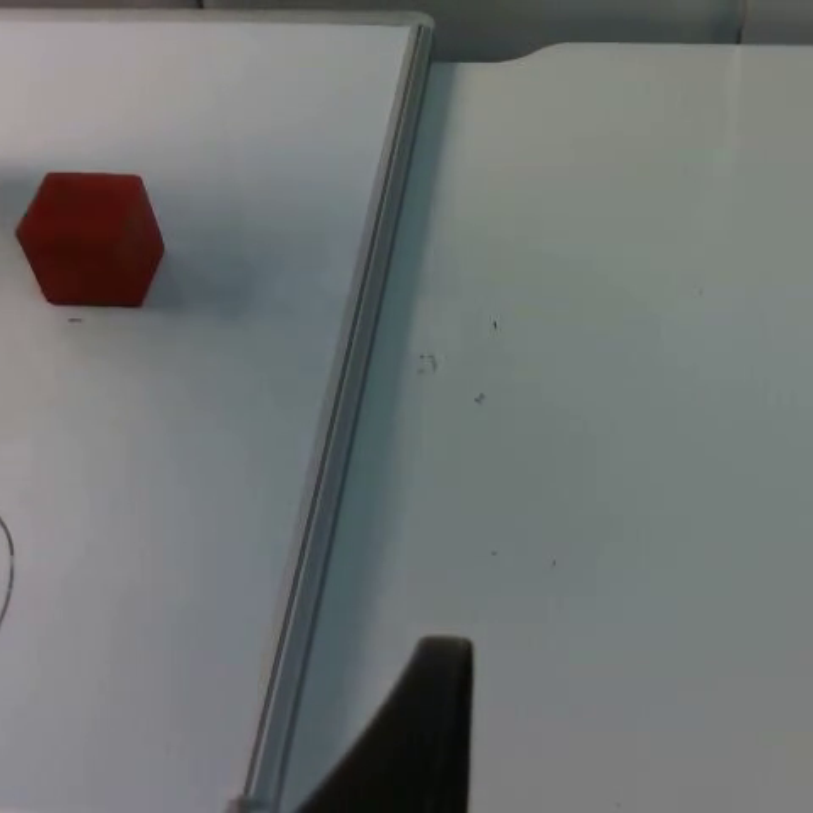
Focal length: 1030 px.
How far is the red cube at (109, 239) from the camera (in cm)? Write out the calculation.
Actual span ≈ 7.1 cm
Edges: (19, 239), (161, 239)
Span in pixels = 161 − 19 = 142 px
Distance from the camera = focal length × actual span ÷ span in pixels = 1030 × 7.1 ÷ 142 = 51.5 cm
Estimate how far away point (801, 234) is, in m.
0.59
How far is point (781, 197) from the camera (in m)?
0.61
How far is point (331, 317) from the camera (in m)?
0.54
